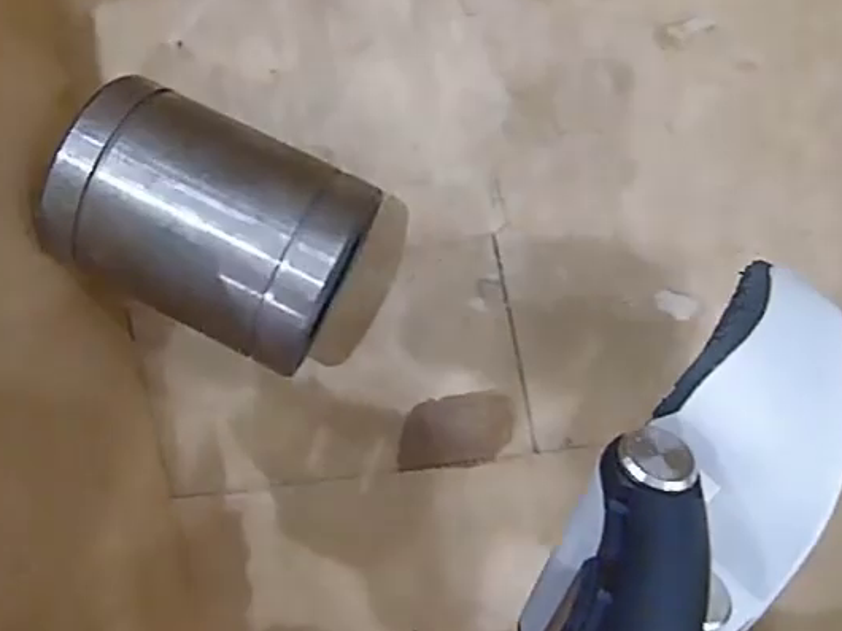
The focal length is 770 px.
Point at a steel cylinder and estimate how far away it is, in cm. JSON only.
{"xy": [212, 228], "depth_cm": 17.1}
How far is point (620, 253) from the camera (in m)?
0.194
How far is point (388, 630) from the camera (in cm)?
22.1
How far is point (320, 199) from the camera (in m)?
0.170
